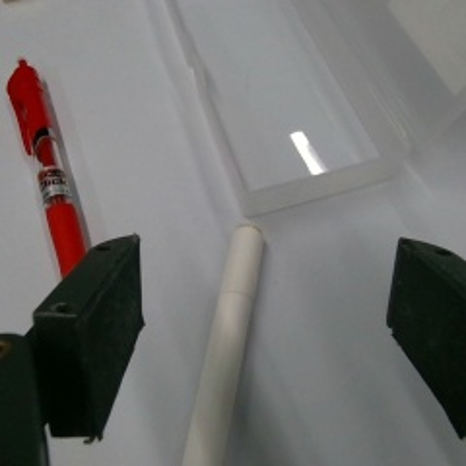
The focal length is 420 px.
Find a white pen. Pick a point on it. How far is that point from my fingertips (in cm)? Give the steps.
Where the fingertips would meet: pixel (258, 257), depth ≈ 11.2 cm
White pen: pixel (226, 340), depth ≈ 14.8 cm
Forward = object depth - fingertip depth = 14.8 - 11.2 = 3.6 cm
Right of the fingertips ≈ -0.8 cm
Down from the fingertips ≈ 3.1 cm
Straight-line distance = sqrt(forward^2 + right^2 + down^2) = sqrt(3.6^2 + (-0.8)^2 + 3.1^2) = 4.8 cm
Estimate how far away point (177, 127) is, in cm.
19.8
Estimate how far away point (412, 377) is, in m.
0.145
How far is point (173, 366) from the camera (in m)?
0.149
